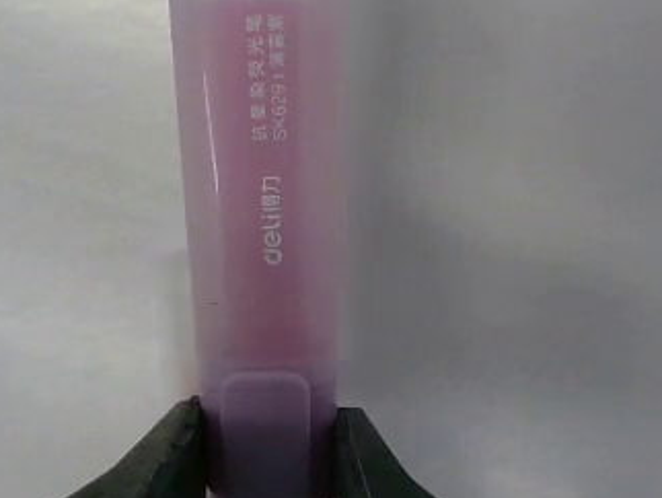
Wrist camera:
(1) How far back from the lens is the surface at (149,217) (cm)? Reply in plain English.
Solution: The distance from the camera to the surface at (149,217) is 16.8 cm.
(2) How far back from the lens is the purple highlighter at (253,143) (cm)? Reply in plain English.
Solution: The distance from the camera to the purple highlighter at (253,143) is 11.7 cm.
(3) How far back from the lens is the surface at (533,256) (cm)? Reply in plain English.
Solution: The distance from the camera to the surface at (533,256) is 16.8 cm.
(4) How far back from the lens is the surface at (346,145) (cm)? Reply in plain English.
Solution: The distance from the camera to the surface at (346,145) is 16.3 cm.
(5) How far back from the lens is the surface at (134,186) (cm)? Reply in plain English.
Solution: The distance from the camera to the surface at (134,186) is 16.7 cm.
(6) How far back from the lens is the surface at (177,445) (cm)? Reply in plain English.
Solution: The distance from the camera to the surface at (177,445) is 11.6 cm.
